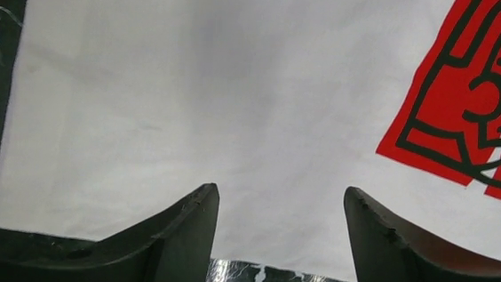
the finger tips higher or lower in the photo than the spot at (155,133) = lower
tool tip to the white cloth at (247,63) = 9 centimeters
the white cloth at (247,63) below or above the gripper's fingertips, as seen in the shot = above
